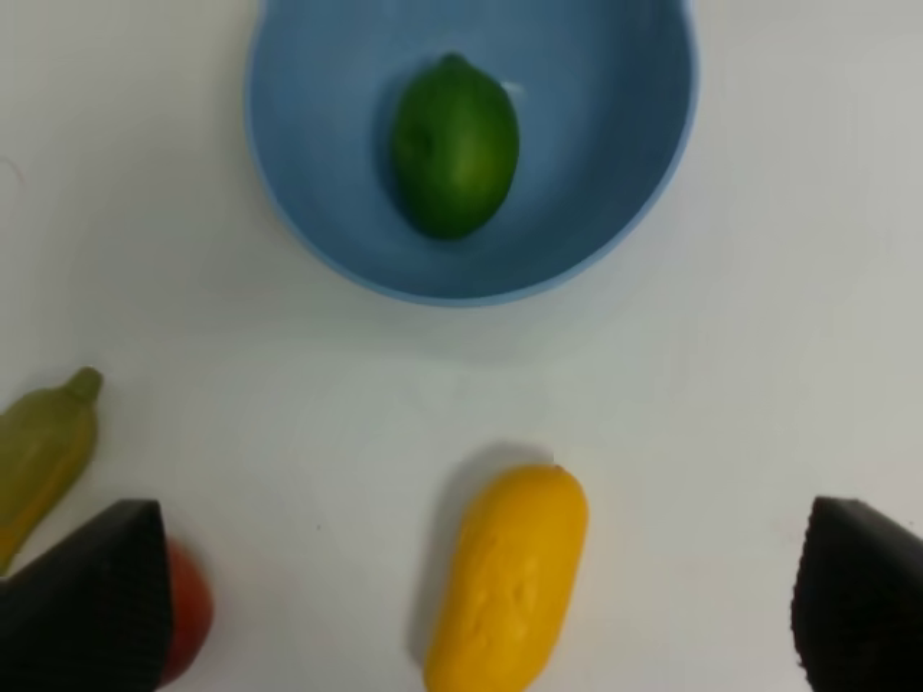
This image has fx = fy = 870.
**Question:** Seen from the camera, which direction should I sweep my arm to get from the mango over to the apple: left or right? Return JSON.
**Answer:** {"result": "left"}

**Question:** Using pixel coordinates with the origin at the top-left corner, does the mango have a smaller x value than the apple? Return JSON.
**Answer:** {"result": "no"}

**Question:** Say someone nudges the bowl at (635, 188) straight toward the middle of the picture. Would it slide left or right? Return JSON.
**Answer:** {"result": "left"}

